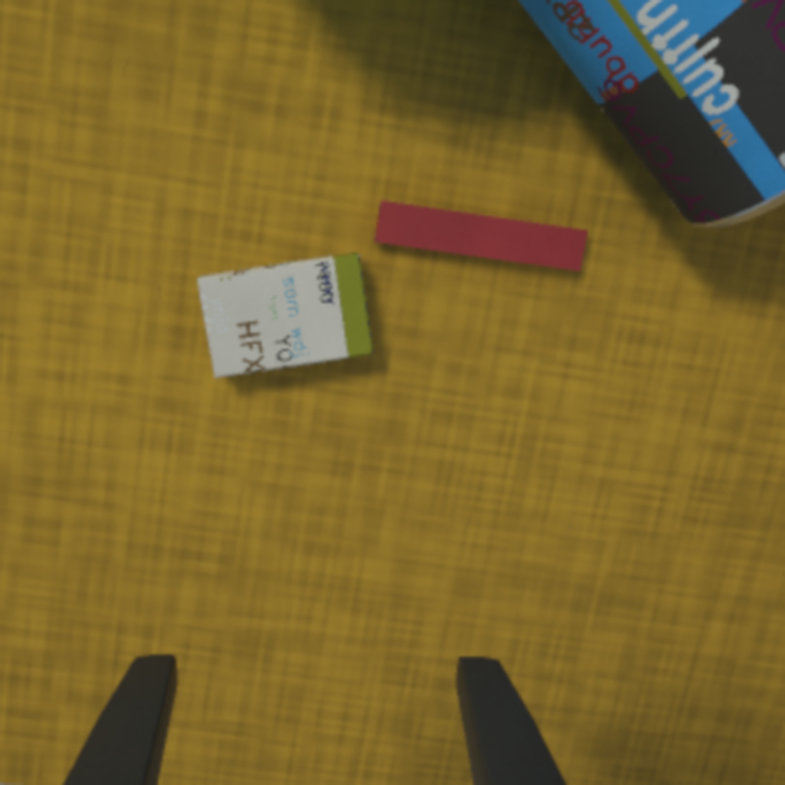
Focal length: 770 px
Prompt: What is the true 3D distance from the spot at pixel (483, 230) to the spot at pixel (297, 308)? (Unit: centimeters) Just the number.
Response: 7.5

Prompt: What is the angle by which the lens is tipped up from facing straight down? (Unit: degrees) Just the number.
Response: 14

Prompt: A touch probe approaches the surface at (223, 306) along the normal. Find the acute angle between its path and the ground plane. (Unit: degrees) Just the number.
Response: 90

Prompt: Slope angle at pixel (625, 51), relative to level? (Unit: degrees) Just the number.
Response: 55

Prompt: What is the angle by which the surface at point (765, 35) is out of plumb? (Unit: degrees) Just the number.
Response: 90

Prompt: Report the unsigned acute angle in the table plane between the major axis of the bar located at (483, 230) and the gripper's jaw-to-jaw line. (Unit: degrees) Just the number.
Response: 7

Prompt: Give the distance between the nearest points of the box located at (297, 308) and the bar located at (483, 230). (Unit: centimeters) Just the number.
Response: 0.8

